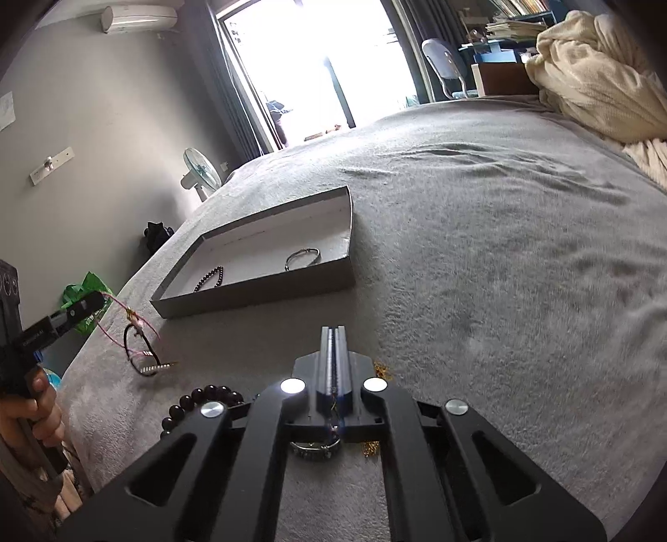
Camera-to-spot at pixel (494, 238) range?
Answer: 8.9 inches
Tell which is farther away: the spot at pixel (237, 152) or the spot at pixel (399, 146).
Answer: the spot at pixel (237, 152)
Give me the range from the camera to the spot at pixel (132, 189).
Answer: 50.7 inches
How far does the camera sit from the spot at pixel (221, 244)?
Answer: 17.7 inches
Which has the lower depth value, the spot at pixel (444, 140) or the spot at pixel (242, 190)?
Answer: the spot at pixel (444, 140)
